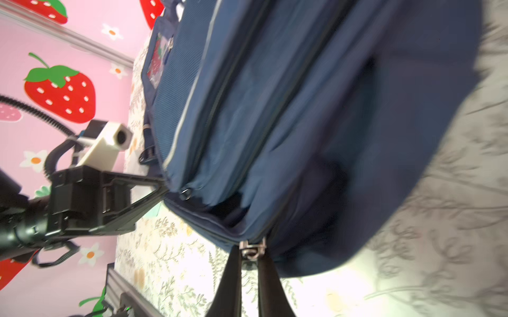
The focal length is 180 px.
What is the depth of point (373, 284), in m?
0.122
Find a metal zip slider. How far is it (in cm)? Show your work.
Position in the image: (253, 251)
Endpoints: (241, 252), (266, 247)
Apparent size = √((266 − 241)² + (252 − 247)²) = 25 px
Actual size ≈ 1.2 cm
Distance from the camera = focal length × actual size / apparent size = 180 × 1.2 / 25 = 8.6 cm
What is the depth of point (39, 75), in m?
0.560
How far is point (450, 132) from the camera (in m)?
0.105
